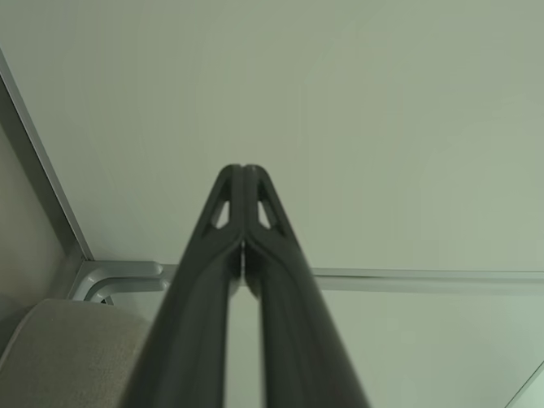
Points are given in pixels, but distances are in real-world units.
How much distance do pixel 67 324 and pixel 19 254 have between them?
0.24 meters

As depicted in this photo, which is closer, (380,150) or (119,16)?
(119,16)

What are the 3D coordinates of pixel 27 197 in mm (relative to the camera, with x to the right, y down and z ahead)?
(-489, -10, 756)

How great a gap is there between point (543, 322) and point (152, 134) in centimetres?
99.0

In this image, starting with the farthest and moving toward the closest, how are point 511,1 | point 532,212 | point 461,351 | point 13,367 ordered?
point 461,351 → point 532,212 → point 13,367 → point 511,1

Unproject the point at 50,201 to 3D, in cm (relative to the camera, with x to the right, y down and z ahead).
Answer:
(-48.7, -0.4, 83.8)

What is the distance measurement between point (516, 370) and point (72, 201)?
4.022 feet

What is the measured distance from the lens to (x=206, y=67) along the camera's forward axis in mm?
570

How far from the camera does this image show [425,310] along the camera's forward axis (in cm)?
98.6

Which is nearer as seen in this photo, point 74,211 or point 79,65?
point 79,65

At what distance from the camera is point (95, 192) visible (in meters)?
0.76

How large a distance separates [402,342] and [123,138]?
2.832 feet

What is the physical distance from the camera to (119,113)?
62.7 cm

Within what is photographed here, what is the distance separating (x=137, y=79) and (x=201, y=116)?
11.6 cm

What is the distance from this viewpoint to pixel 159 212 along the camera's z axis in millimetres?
792

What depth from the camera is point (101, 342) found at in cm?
58.9

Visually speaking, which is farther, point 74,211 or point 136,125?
point 74,211

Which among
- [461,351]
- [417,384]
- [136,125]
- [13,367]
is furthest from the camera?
[417,384]

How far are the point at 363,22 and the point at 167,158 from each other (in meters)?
0.39

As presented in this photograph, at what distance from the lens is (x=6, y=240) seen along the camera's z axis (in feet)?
2.32

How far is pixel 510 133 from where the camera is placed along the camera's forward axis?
640mm

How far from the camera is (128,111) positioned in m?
0.62

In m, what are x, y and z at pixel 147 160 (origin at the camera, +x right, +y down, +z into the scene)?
(-0.222, -0.079, 0.698)
